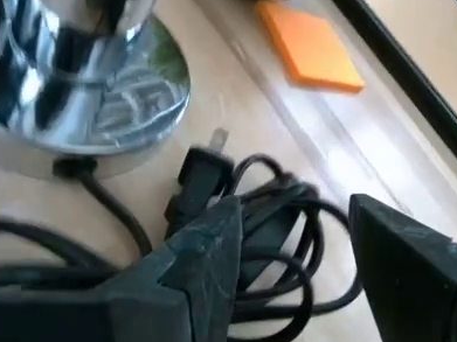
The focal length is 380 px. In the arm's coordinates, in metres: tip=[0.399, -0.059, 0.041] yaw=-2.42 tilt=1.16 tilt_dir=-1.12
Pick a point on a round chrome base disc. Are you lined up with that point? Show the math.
Round chrome base disc: at (19, 117)
Where the gripper would land if lowered straight down: (218, 279)
Error right in the picture ≈ -0.080 m
Error up in the picture ≈ 0.026 m
Picture right, in the arm's axes = (cos(yaw), sin(yaw)) = (cos(-2.42), sin(-2.42)) = (-0.751, -0.661)
Picture up, in the arm's axes = (-sin(yaw), cos(yaw)) = (0.661, -0.751)
Move = error right * picture right + error up * picture up = -0.080 * (-0.751, -0.661) + 0.026 * (0.661, -0.751) = (0.077, 0.033) m
New position = tip + move = (0.399, -0.059) + (0.077, 0.033) = (0.476, -0.026) m
Distance to move = sqrt(0.077^2 + 0.033^2) = 0.084 m
Lined up (within 0.02 m)? 0.084 >= 0.02, so no
